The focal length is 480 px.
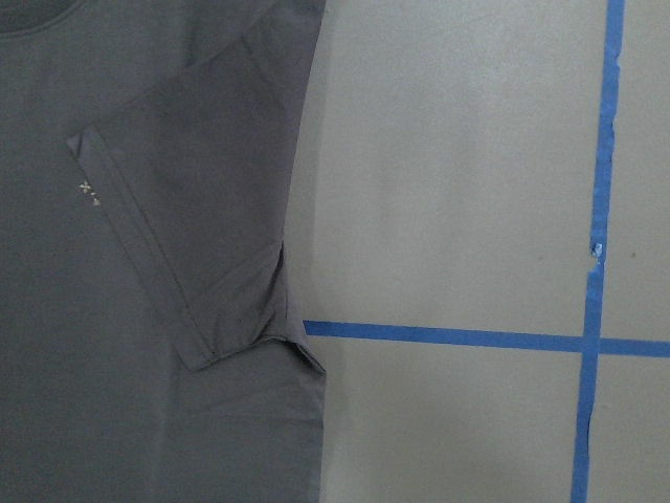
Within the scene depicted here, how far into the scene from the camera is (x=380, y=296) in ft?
1.016

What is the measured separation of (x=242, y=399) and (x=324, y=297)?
87mm

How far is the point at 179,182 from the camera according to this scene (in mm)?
317

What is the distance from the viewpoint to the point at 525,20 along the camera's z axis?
0.968 ft

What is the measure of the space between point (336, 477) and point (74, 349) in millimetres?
195

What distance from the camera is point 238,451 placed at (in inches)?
12.60

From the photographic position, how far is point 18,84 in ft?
1.066

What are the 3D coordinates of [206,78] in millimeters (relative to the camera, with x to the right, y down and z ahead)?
(-84, -111, 313)

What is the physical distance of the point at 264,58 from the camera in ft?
1.014

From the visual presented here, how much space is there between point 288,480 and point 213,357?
9.5 cm

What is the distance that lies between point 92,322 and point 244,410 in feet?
0.387

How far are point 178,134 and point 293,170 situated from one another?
0.079 metres

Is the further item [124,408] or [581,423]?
[124,408]

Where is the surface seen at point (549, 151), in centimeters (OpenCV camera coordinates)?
(13.0, -6.0, 29.7)

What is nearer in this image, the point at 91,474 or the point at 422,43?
the point at 422,43

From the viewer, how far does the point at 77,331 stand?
32.6cm

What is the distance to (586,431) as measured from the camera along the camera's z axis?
0.301 metres

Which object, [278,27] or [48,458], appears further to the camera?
[48,458]

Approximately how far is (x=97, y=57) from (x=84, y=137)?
0.054 meters

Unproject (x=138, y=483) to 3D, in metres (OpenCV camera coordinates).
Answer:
(-0.133, 0.158, 0.326)

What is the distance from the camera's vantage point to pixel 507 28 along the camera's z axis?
0.296m
